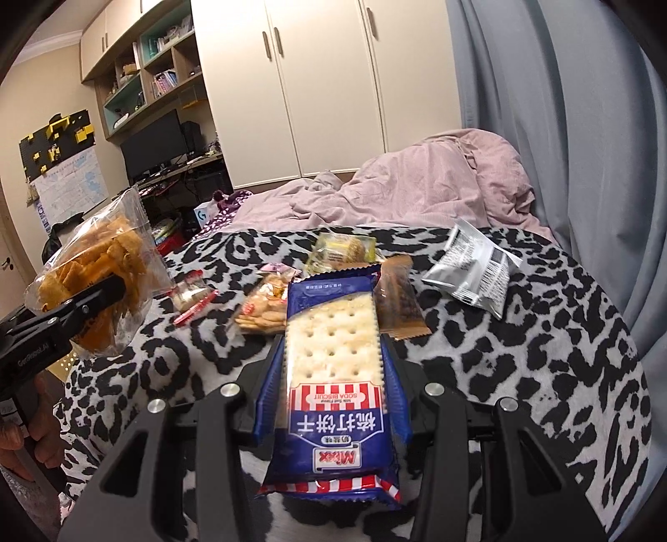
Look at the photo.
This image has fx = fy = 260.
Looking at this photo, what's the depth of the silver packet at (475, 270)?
197 millimetres.
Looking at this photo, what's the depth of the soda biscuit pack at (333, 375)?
100 millimetres.
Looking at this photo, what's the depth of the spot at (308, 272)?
259 millimetres.
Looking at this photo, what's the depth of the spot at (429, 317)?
203 millimetres.
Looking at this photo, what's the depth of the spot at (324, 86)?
967 millimetres.
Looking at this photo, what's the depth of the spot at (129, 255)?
132 millimetres.
